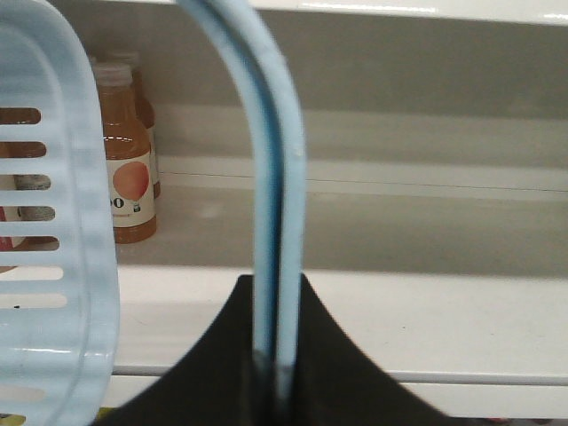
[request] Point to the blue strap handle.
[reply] (274, 195)
